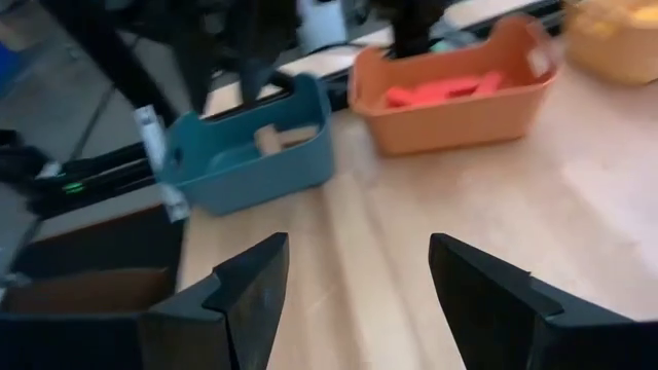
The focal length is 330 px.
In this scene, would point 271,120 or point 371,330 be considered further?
point 271,120

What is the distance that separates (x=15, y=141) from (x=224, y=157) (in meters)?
0.291

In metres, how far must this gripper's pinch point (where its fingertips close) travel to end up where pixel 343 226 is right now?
0.251

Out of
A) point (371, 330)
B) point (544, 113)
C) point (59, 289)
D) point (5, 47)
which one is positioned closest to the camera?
point (371, 330)

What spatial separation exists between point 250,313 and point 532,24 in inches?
16.72

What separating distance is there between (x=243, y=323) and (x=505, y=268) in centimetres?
5.9

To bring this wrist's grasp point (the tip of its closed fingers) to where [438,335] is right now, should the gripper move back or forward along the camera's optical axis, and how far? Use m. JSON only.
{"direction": "forward", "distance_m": 0.158}

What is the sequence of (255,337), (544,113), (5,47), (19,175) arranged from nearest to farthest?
1. (255,337)
2. (544,113)
3. (19,175)
4. (5,47)

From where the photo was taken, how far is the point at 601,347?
46mm

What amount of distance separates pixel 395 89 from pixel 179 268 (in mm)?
345

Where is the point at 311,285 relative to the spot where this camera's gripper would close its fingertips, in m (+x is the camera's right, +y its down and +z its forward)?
(-0.030, 0.078, 0.216)

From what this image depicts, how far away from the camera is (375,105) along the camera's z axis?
436 mm

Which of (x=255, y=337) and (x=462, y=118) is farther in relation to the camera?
(x=462, y=118)

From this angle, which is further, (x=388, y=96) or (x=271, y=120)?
(x=271, y=120)

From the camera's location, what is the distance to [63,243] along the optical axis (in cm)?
163.5

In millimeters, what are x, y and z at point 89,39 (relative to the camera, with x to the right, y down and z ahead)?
(-260, -158, 354)

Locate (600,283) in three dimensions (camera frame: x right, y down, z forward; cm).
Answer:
(21.3, 7.6, 26.0)

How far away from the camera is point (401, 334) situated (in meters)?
0.276

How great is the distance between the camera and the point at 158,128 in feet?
1.408

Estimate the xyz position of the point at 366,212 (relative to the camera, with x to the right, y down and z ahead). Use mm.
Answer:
(39, 28, 362)

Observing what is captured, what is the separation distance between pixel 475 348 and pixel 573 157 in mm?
340

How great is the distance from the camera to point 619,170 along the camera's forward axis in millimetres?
314

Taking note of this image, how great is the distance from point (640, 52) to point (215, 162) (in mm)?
514

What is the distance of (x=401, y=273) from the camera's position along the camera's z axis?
308 millimetres

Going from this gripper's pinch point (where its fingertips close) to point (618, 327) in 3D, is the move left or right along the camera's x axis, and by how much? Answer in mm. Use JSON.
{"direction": "right", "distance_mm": 28}

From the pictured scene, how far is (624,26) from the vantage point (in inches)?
13.15

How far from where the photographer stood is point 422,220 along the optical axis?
1.108ft
